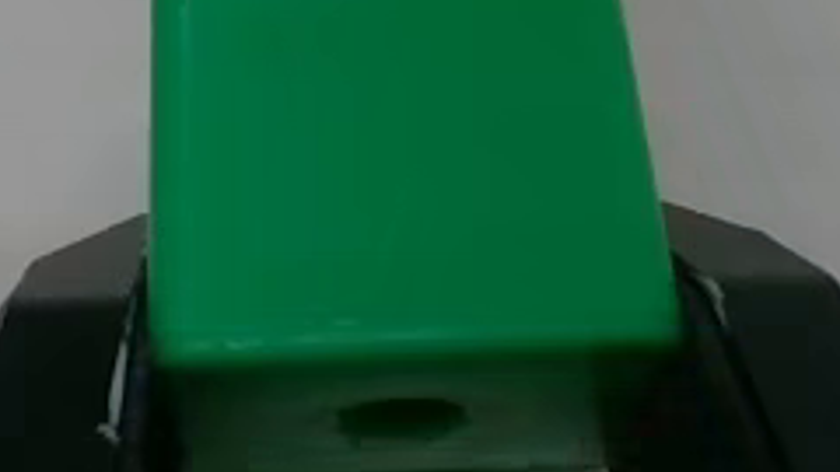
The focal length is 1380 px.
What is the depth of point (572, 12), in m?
0.08
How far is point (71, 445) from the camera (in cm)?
6.4
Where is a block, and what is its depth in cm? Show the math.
Position in the image: (407, 246)
Opposite edges: (153, 208), (653, 186)
Apparent size = √((653 - 153)² + (208 - 186)²) = 500 px
True size ≈ 2.7 cm
Depth = focal length · true size / apparent size = 1380 · 2.7 / 500 = 7.5 cm
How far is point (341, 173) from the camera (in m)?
0.07
